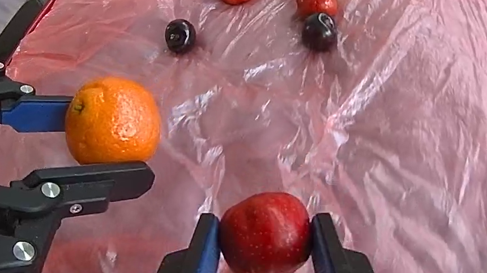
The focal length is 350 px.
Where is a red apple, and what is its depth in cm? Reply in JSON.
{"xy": [266, 238], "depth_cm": 10.6}
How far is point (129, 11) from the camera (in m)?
0.298
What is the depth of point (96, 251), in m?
0.180
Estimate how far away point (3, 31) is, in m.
0.365
